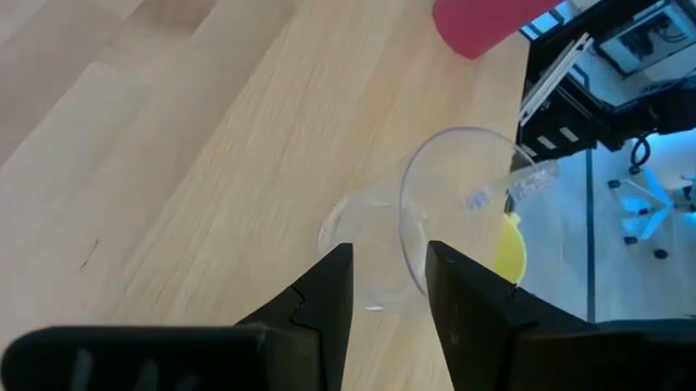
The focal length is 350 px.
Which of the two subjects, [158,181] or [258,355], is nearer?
[258,355]

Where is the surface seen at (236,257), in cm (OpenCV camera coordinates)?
(-5.2, 2.7, 15.9)

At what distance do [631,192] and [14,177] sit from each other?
286.0 centimetres

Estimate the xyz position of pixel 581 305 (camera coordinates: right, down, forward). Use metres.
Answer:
(1.131, 0.527, 1.716)

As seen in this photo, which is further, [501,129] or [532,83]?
[532,83]

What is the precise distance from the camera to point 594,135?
0.658 meters

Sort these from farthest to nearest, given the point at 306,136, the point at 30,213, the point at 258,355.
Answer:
the point at 30,213 → the point at 306,136 → the point at 258,355

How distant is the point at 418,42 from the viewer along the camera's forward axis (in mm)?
265

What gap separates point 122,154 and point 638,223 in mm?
2732

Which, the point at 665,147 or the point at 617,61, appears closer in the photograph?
the point at 665,147

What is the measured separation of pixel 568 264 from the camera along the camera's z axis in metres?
1.766

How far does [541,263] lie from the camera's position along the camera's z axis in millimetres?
1663

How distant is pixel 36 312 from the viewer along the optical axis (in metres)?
0.229

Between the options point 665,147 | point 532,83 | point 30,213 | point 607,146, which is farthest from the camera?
point 665,147

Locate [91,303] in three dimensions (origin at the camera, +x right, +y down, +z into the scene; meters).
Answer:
(-0.182, 0.074, 0.244)

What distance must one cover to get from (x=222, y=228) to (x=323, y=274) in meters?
0.091

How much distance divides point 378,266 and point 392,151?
0.075 metres

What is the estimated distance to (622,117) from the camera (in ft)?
2.096

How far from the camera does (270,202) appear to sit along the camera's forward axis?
0.174 m

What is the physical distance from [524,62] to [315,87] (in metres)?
0.232

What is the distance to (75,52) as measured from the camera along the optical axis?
28.0cm

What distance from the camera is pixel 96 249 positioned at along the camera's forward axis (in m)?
0.253

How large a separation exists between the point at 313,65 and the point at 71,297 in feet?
0.744
